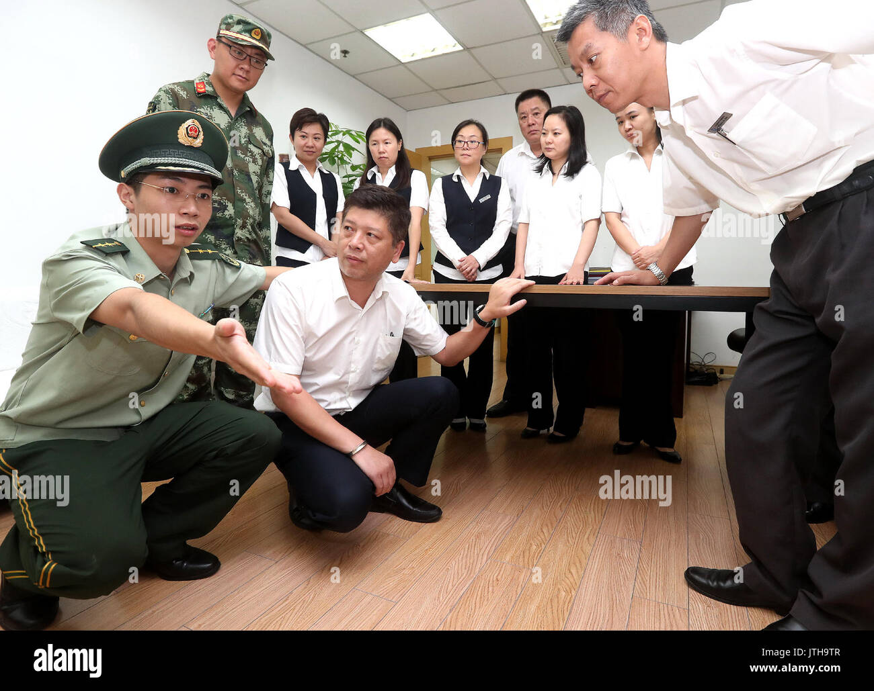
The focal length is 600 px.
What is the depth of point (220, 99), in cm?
201.1
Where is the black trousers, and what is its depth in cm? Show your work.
Location: (375, 426)
Edge pixels: (296, 495), (457, 391)
Size in the image = sqrt((457 - 296)**2 + (495 - 391)**2) = 192 px
Physical size ~ 48.9 cm
Depth = focal length * physical size / size in the image = 600 * 48.9 / 192 = 152.8 cm
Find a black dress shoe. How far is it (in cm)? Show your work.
Location: (727, 588)
Edge pixels: (685, 572), (788, 612)
Size in the image = sqrt((788 - 685)**2 + (612 - 572)**2) = 110 px
Physical size ~ 22.3 cm
Depth = focal length * physical size / size in the image = 600 * 22.3 / 110 = 121.6 cm
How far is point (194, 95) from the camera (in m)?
1.946
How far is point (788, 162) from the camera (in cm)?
100.9
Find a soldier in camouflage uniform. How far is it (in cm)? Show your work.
Location: (238, 174)
Edge pixels: (230, 14), (234, 401)
Size in the image = sqrt((234 - 230)**2 + (401 - 14)**2) = 387 px
Physical size ~ 133.2 cm
Depth = focal length * physical size / size in the image = 600 * 133.2 / 387 = 206.5 cm
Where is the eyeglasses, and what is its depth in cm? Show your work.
Location: (183, 197)
Edge pixels: (139, 183), (212, 201)
Size in the image = sqrt((212 - 139)**2 + (201 - 183)**2) = 75 px
Physical size ~ 14.5 cm
Depth = focal length * physical size / size in the image = 600 * 14.5 / 75 = 116.0 cm
